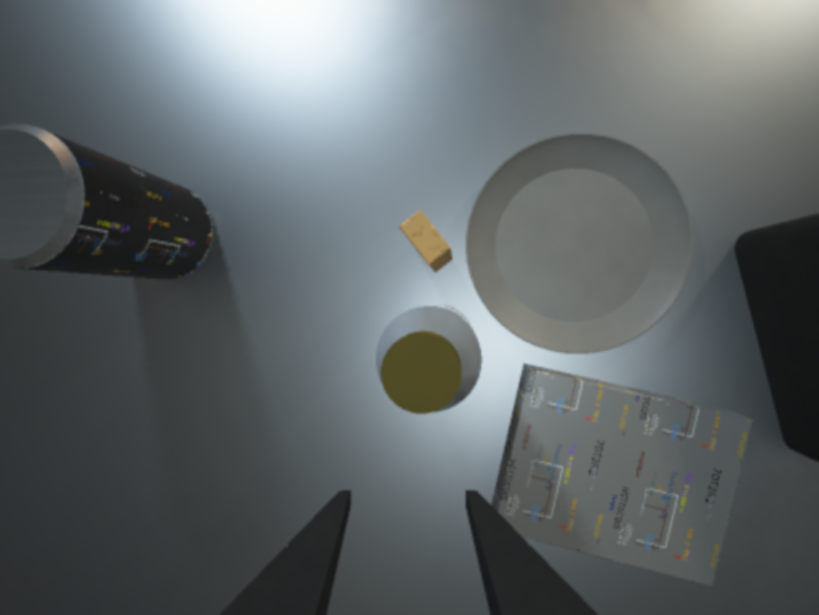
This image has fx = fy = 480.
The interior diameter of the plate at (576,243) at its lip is 134 millimeters.
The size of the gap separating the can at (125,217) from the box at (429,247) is 137 millimeters.
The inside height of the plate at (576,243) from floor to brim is 9 millimeters.
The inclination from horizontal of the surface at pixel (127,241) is 90°.
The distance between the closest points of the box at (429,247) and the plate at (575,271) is 9 millimeters.
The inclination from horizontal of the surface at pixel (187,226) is 90°.
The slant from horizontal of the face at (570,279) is 0°.
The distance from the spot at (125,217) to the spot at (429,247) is 155 millimeters.
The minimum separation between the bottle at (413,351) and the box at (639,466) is 33 millimeters.
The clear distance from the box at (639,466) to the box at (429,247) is 81 millimeters.
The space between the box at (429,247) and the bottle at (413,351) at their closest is 21 millimeters.
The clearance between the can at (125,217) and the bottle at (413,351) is 144 millimeters.
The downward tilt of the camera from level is 84°.
